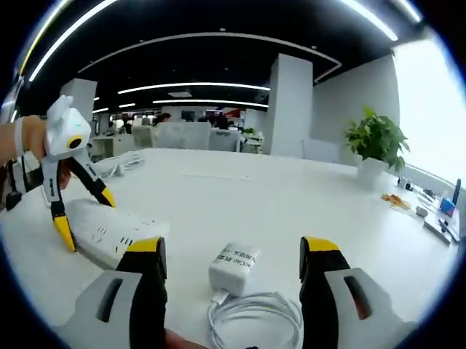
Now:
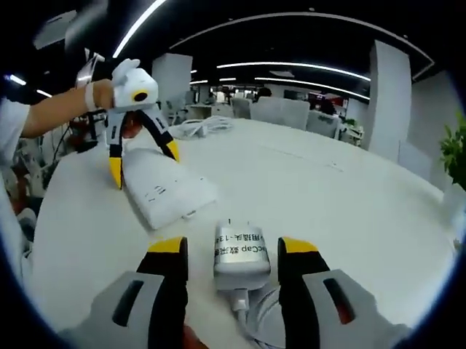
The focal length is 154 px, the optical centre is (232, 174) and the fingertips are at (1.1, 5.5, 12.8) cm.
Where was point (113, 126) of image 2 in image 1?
[49, 178]
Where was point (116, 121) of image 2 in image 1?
[51, 173]
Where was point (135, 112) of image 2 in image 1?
[67, 159]
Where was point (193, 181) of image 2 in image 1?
[149, 227]
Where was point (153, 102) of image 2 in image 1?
[83, 147]
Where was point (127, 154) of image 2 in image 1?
[65, 208]
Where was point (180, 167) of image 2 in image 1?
[124, 213]
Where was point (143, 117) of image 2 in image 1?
[74, 164]
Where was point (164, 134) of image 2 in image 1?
[97, 182]
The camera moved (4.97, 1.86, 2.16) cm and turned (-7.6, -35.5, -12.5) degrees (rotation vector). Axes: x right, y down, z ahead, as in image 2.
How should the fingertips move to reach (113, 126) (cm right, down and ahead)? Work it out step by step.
Match in image 1: (49, 178)
Lens distortion: too large to triangulate
Estimated depth ≈ 18.3 cm
Right of the camera ≈ -19.2 cm
Down from the camera ≈ -7.7 cm
From the fingertips = (right, down, depth) - fingertips = (-19.2, -7.7, 18.3) - (1.1, 5.5, 12.8) = (-20.3, -13.2, 5.5) cm
Is that point where the fingertips would close? no
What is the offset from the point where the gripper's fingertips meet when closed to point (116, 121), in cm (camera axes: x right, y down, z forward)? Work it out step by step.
Match in image 1: (51, 173)
Lens distortion: too large to triangulate
Estimated depth ≈ 18.6 cm
Right of the camera ≈ -18.7 cm
Down from the camera ≈ -8.5 cm
From the fingertips = (right, down, depth) - fingertips = (-18.7, -8.5, 18.6) - (1.1, 5.5, 12.8) = (-19.8, -14.0, 5.8) cm
Is that point where the fingertips would close? no
